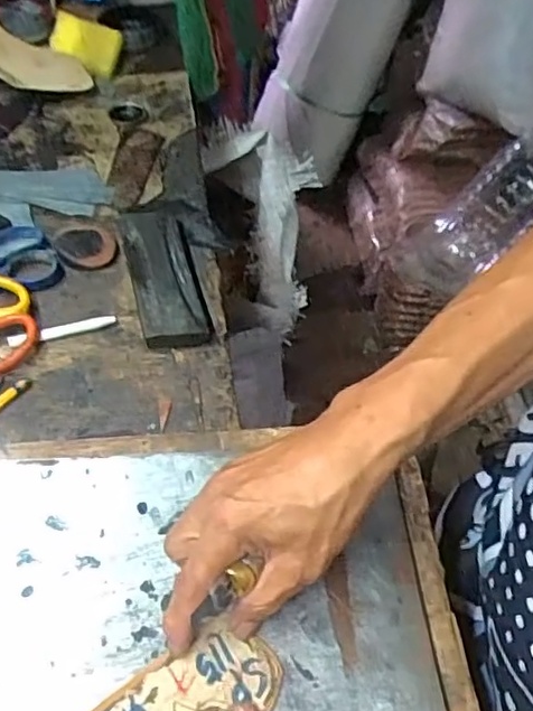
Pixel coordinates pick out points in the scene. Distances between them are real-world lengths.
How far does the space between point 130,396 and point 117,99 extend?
17.35 inches

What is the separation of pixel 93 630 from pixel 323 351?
1410mm

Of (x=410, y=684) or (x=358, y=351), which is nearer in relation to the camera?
(x=410, y=684)

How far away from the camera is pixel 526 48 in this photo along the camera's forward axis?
1.721 meters

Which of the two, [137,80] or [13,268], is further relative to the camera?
[137,80]

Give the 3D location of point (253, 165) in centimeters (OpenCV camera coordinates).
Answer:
(-2.0, -27.9, 103.9)

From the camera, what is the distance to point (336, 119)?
80.75 inches

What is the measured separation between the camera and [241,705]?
34.9cm

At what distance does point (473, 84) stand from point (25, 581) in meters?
1.693

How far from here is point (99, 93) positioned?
0.802 meters

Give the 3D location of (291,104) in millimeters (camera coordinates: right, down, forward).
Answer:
(68, -706, 2012)

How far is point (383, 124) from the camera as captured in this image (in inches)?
77.47

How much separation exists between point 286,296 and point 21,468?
0.565 metres

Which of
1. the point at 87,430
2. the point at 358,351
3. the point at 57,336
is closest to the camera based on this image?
the point at 87,430

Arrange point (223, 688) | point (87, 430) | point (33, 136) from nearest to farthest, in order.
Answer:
point (223, 688) < point (87, 430) < point (33, 136)

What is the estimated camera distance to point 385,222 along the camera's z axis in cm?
190.9

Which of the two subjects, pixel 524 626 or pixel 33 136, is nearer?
pixel 524 626

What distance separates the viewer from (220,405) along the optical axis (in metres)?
0.516

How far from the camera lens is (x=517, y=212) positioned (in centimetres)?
161.2

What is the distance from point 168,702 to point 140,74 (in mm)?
721

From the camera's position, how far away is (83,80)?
0.793 m

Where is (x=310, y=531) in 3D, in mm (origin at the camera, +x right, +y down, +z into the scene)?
(22, 88, 340)

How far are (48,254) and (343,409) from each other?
343 mm
